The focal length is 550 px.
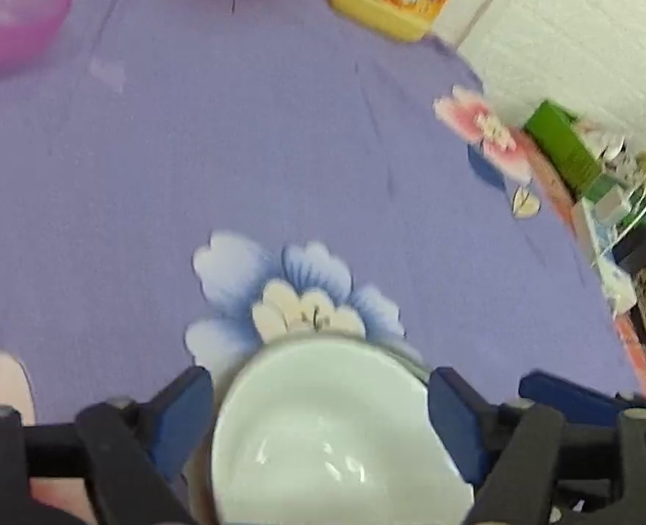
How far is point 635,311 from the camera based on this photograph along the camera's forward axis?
69.0 cm

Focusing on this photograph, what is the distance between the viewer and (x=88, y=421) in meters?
0.091

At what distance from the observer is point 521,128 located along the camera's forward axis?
971 millimetres

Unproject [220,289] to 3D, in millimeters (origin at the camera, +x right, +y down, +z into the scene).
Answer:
(-54, 14, 285)

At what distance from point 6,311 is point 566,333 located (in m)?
0.394

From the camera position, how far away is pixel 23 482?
0.070 meters

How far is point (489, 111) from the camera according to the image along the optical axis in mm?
653

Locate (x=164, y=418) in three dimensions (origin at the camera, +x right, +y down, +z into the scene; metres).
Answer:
(-0.033, 0.033, 0.109)

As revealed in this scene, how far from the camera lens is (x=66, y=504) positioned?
17.3 cm

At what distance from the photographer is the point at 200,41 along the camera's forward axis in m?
0.439

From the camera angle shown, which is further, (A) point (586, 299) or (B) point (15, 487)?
(A) point (586, 299)

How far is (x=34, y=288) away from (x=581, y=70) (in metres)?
0.961

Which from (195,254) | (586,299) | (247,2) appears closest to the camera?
(195,254)

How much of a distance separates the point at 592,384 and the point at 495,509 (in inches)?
14.78

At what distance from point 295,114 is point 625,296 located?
0.522 m

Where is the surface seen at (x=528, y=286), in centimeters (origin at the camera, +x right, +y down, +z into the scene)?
(16.9, 2.0, 43.0)

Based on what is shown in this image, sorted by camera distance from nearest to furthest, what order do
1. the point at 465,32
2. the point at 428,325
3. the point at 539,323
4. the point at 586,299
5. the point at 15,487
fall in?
the point at 15,487 < the point at 428,325 < the point at 539,323 < the point at 586,299 < the point at 465,32

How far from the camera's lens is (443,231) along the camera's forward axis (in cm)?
42.1

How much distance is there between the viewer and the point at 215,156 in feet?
1.151

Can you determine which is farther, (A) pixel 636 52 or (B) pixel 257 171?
(A) pixel 636 52

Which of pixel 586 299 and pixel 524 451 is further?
pixel 586 299

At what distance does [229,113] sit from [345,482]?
0.270 meters

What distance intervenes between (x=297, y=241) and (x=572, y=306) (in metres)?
0.262
